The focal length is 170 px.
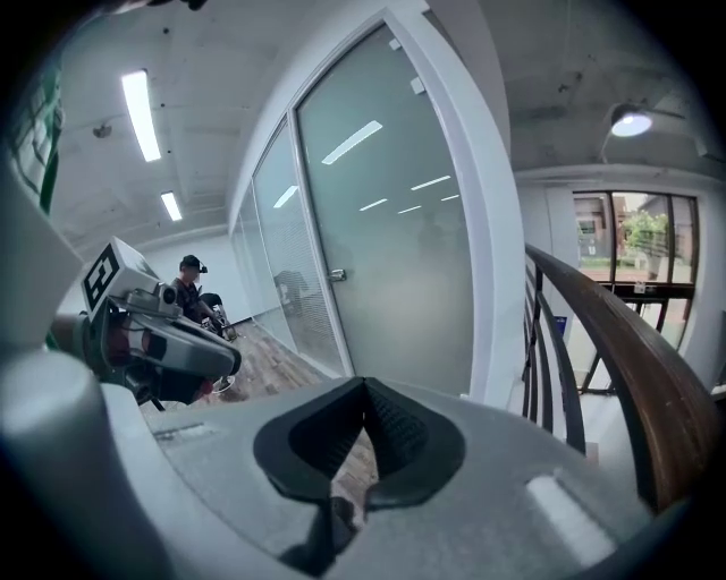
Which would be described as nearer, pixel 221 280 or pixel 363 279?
pixel 363 279

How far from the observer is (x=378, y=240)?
79.0 centimetres

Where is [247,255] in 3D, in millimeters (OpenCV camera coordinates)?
(-2033, -611, 2620)

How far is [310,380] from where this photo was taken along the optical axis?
162.8 centimetres

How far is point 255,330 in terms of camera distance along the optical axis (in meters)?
3.566

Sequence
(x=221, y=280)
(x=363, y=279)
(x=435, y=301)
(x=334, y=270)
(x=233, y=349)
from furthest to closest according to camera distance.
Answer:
(x=221, y=280) → (x=334, y=270) → (x=363, y=279) → (x=435, y=301) → (x=233, y=349)

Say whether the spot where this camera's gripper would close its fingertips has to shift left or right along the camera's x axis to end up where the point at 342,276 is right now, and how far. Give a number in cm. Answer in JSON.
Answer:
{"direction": "left", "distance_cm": 13.4}

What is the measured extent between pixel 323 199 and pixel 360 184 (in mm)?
306

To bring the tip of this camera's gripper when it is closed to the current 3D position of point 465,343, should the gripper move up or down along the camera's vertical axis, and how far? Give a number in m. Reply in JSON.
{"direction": "down", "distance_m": 0.166}

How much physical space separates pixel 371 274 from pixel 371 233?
0.207m

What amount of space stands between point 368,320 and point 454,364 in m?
0.521

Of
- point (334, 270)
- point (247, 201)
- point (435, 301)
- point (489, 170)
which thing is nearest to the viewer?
point (489, 170)

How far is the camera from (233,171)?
2.304 metres

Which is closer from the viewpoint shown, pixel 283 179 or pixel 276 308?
pixel 283 179

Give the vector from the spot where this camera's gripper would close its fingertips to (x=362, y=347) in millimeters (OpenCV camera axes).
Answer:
(-11, 331, 1026)

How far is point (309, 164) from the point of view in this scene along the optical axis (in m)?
0.953

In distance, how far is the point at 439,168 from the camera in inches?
19.79

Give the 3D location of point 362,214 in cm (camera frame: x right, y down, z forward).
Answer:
(-1.3, -37.3, 80.2)

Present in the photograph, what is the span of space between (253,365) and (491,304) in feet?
8.913

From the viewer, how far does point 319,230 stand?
1073 mm

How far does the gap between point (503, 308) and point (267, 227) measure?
80.39 inches

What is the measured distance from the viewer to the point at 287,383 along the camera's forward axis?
1609 millimetres

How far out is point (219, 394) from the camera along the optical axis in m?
1.168

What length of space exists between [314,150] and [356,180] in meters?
0.456

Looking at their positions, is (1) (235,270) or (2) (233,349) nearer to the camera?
(2) (233,349)

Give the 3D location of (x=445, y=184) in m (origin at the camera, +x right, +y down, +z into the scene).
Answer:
(0.279, -0.372, 0.512)

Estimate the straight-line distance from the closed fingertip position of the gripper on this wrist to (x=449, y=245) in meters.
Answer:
0.603
